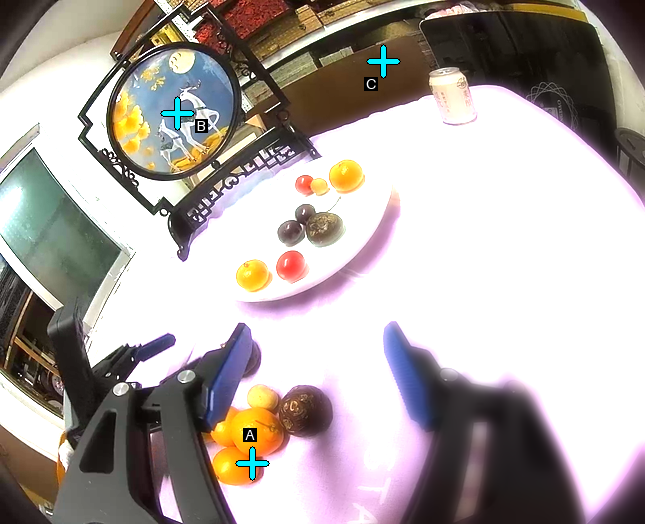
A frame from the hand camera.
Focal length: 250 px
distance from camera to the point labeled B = 37.3 centimeters.
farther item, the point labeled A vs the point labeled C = The point labeled C.
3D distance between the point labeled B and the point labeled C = 84.6 centimeters.
